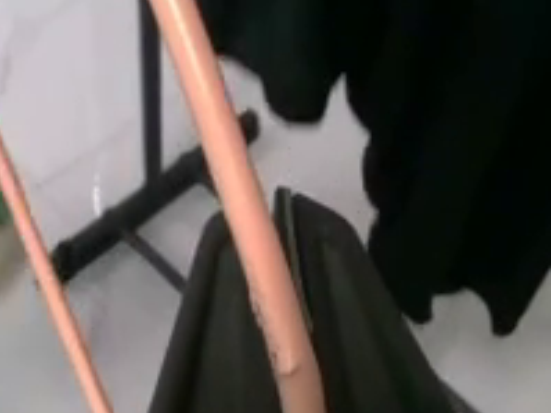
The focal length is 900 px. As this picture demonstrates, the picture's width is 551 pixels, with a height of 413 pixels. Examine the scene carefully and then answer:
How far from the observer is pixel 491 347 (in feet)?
3.915

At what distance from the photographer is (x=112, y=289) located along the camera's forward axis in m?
1.172

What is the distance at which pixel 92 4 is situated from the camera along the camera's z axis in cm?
142.4

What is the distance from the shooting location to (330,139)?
1.338 meters

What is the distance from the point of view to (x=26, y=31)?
4.526ft

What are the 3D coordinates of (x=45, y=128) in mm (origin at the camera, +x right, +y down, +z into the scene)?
(-336, -113, 1291)

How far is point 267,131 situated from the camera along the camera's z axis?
1339 millimetres

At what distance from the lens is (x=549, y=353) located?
3.923 feet

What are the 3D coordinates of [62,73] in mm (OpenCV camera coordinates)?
(-324, -201, 1346)

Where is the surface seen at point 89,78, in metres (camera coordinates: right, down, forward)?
(-0.282, -0.192, 1.345)

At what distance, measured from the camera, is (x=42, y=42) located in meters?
1.370

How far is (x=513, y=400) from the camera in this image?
45.59 inches
